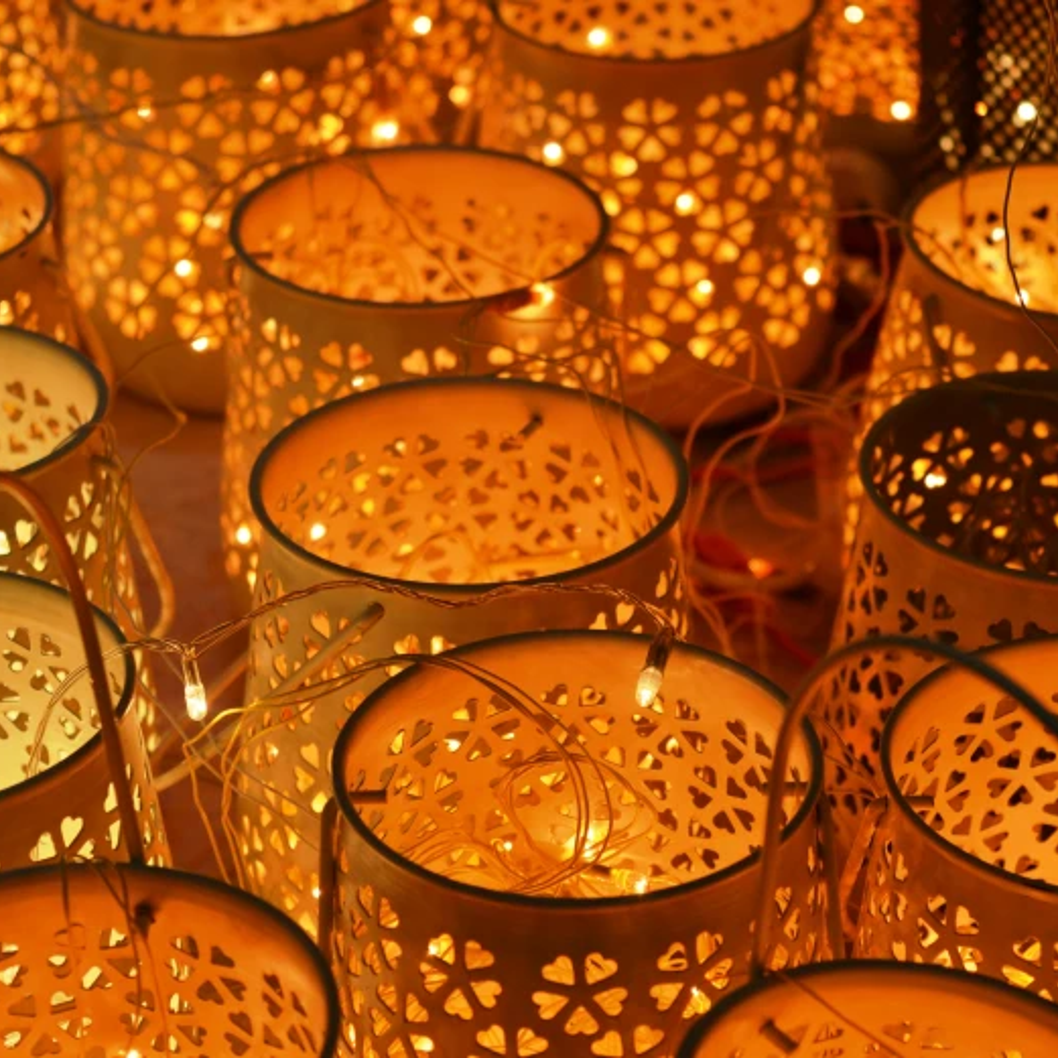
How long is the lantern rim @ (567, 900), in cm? 12.2 cm
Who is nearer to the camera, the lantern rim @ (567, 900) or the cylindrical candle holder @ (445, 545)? The lantern rim
